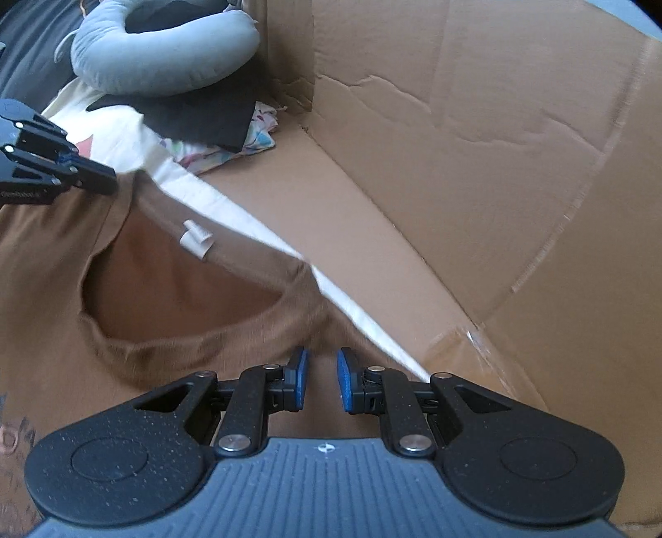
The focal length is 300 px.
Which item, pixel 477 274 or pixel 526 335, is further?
pixel 477 274

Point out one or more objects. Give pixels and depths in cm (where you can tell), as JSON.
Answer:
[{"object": "patterned cloth", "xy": [215, 153], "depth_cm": 30.1}, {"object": "shirt", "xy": [62, 290]}, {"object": "tag", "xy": [197, 242], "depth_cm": 19.9}]

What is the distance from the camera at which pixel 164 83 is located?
0.246 metres

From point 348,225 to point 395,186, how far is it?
0.184 feet

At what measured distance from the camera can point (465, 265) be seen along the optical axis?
0.618ft

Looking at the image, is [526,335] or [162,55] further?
[162,55]

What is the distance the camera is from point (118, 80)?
227mm

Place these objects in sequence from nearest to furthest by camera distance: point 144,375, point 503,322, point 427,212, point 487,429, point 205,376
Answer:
point 487,429
point 205,376
point 144,375
point 503,322
point 427,212

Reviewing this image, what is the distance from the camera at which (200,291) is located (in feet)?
0.603

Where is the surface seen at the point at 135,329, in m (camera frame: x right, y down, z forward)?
(-0.120, 0.031, 0.164)

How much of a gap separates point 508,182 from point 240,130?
283mm

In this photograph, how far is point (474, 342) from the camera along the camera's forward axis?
0.196 meters

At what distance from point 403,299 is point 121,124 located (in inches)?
12.46

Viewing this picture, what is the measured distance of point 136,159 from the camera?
233 mm

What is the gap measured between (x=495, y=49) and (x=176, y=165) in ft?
0.913

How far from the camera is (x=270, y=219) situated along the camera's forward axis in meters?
0.273

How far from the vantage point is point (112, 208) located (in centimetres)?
20.4

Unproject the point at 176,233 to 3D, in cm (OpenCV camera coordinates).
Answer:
(-11.0, -3.4, 20.4)
